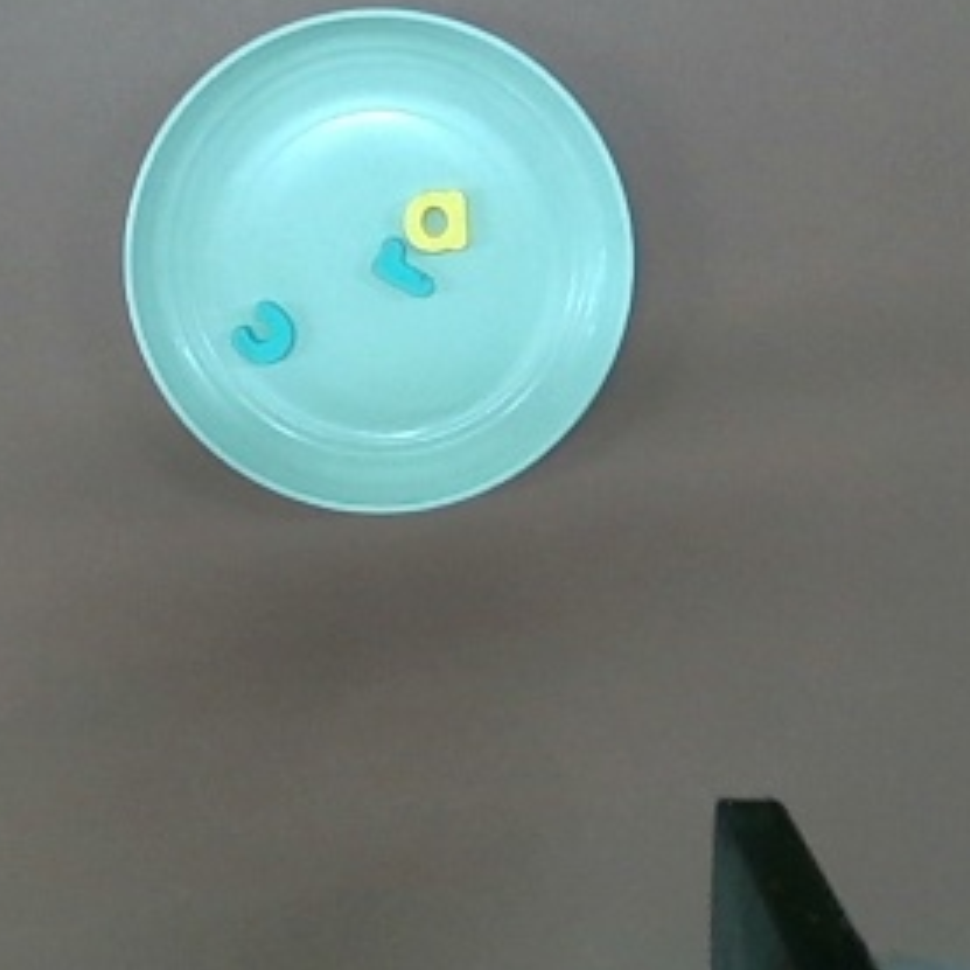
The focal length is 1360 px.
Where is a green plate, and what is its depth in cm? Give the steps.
Position in the image: (323, 425)
Endpoints: (124, 260), (635, 260)
Span in the image = 635 - 124 = 511 px
Physical span ~ 19.8 cm
Distance = focal length * physical span / span in the image = 1360 * 19.8 / 511 = 52.7 cm
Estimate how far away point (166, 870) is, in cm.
59.0
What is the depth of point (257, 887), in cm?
59.2
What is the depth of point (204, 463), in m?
0.563
